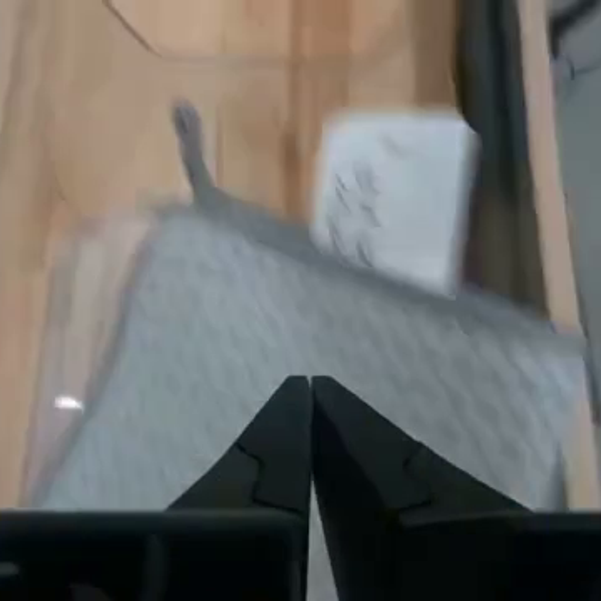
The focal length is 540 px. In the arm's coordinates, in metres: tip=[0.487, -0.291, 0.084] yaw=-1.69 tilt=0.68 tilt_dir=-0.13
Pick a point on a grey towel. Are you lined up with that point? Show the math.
Grey towel: pixel (404, 384)
Going straight down, the gripper lands at: (293, 430)
Offset right in the image ≈ 0.023 m
Offset up in the image ≈ 0.005 m
Image right, in the arm's axes = (cos(yaw), sin(yaw)) = (cos(-1.69), sin(-1.69)) = (-0.119, -0.993)
Image up, in the arm's axes = (-sin(yaw), cos(yaw)) = (0.993, -0.119)
Move = offset right * image right + offset up * image up = 0.023 * (-0.119, -0.993) + 0.005 * (0.993, -0.119) = (0.002, -0.023) m
New position = tip + move = (0.487, -0.291) + (0.002, -0.023) = (0.489, -0.314) m
Distance to move = sqrt(0.002^2 + (-0.023)^2) = 0.023 m
Lined up (within 0.02 m)? 0.023 >= 0.02, so no
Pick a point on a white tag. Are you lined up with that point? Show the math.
White tag: pixel (391, 197)
Going straight down, the gripper lands at: (293, 430)
Offset right in the image ≈ 0.019 m
Offset up in the image ≈ 0.048 m
Image right, in the arm's axes = (cos(yaw), sin(yaw)) = (cos(-1.69), sin(-1.69)) = (-0.119, -0.993)
Image up, in the arm's axes = (-sin(yaw), cos(yaw)) = (0.993, -0.119)
Move = offset right * image right + offset up * image up = 0.019 * (-0.119, -0.993) + 0.048 * (0.993, -0.119) = (0.045, -0.025) m
New position = tip + move = (0.487, -0.291) + (0.045, -0.025) = (0.532, -0.316) m
Distance to move = sqrt(0.045^2 + (-0.025)^2) = 0.051 m
Lined up (within 0.02 m)? 0.051 >= 0.02, so no
